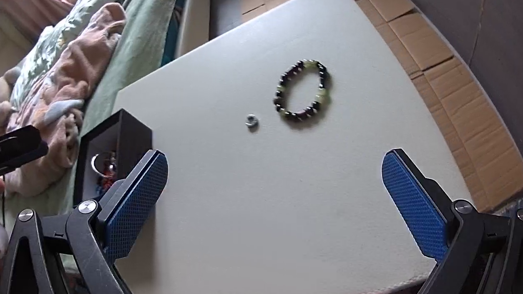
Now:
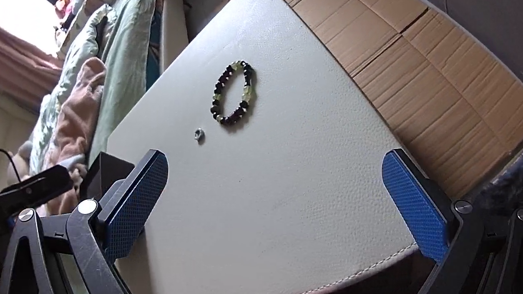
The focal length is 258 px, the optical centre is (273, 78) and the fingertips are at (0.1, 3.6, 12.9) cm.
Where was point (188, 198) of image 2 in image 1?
[226, 186]
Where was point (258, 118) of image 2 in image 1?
[331, 123]
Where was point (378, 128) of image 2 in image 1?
[449, 161]
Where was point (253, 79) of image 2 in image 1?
[328, 83]
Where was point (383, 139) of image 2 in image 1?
[451, 172]
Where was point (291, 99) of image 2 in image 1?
[370, 114]
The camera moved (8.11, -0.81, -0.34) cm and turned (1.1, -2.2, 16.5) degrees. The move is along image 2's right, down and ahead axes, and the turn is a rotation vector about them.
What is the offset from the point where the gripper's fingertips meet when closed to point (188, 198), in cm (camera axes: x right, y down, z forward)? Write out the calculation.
In image 1: (226, 186)
Lens distortion: too large to triangulate
Depth ≈ 22.9 cm
Right of the camera ≈ -8.6 cm
Down from the camera ≈ 12.0 cm
From the fingertips = (right, down, depth) - fingertips = (-8.6, 12.0, 22.9) - (0.1, 3.6, 12.9) = (-8.7, 8.4, 10.0) cm
Between the fingers? no
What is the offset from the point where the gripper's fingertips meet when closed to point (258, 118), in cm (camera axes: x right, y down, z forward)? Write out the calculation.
In image 1: (331, 123)
Lens distortion: small
With the camera's turn undone = (331, 123) rotated by (-1.1, 2.2, -16.5) degrees = (353, 109)
Parallax in x = 353 - 258 = 95 px
Pixels from centre = 353 - 273 = 80 px
Depth = (focal length × move right - pixels from centre × move ahead) / parallax = (258 × 8.11 - 80 × (-0.34)) / 95 = (2092.38 - (-27.2)) / 95 = 2119.58 / 95 = 22.3 cm
Right of the camera = (x - centre x) × depth / focal length = (258 - 273) × 22.3 / 258 = -1.3 cm
Down from the camera = (y - centre y) × depth / focal length = (118 - 78) × 22.3 / 258 = 3.5 cm
From the fingertips = (right, down, depth) - fingertips = (-1.3, 3.5, 22.3) - (0.1, 3.6, 12.9) = (-1.4, -0.1, 9.4) cm
Between the fingers? no
